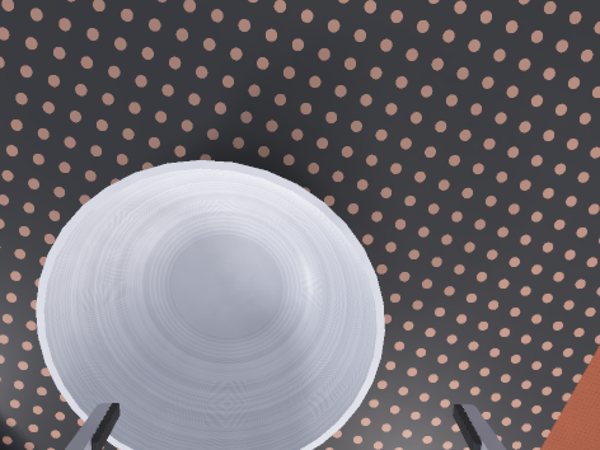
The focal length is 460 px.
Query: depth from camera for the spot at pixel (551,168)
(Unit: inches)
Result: About 8.3 inches.
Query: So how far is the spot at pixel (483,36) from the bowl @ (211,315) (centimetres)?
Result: Around 17.5 centimetres.
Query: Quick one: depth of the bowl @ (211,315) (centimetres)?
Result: Estimated at 22.1 centimetres.
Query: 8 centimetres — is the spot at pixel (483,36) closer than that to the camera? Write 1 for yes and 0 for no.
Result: 0
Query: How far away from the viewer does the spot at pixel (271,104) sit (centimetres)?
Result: Roughly 19.9 centimetres.
